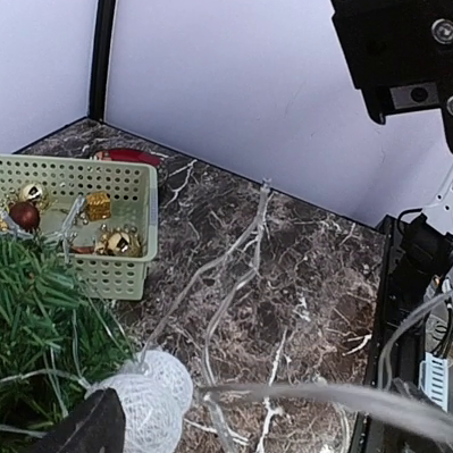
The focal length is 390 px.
Operator: Turning the photo 90 degrees so its left edge becomes the bottom, would the marble at 296,326 be above or below the gripper?
Robot: above
Operator: To get the marble at 296,326 out of the picture by the longest sideways route, do I slide it right or left?
Robot: left
Operator: Would nudging the white ball at 153,414 a little to the left in the camera's view make the gap between the white ball at 153,414 and the gripper smaller or larger?
Robot: larger
Operator: If someone wants to set a spoon beside the white ball at 153,414 on the side opposite the gripper, which side, left or right, in the camera's view should they use?
Robot: left
Operator: Would a camera move just long enough to touch the white ball at 153,414 be too short to touch the marble at 296,326?
Robot: yes
